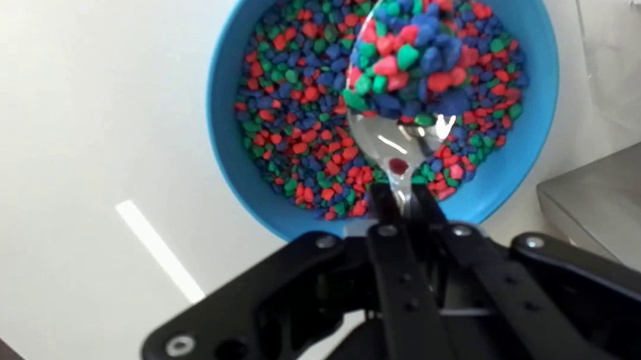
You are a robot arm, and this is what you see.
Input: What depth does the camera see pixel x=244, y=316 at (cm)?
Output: It's roughly 9.2 centimeters from the lens.
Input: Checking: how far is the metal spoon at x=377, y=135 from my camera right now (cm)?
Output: It's about 16.0 centimeters away.
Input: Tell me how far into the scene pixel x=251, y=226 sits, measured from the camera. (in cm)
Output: Maybe 31.9 centimeters.
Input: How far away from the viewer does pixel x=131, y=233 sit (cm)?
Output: Looks like 31.3 centimeters.
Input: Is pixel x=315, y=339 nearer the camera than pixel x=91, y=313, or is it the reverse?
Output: It looks like pixel x=315, y=339 is nearer.
